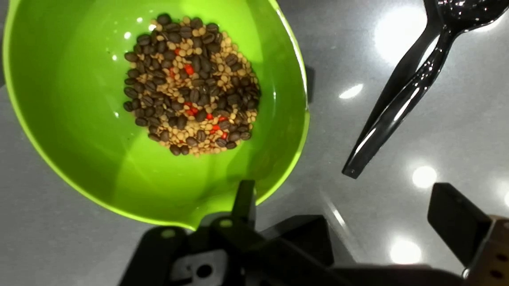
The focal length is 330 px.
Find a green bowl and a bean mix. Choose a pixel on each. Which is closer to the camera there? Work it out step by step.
Green bowl: pixel (69, 38), depth ≈ 22.9 cm
Bean mix: pixel (192, 90), depth ≈ 27.4 cm
Comparison: 22.9 < 27.4
Closer to the camera: green bowl
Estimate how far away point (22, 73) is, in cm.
20.5
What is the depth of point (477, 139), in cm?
30.8
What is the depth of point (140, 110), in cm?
28.1
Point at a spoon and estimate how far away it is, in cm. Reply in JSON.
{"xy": [466, 14], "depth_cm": 24.6}
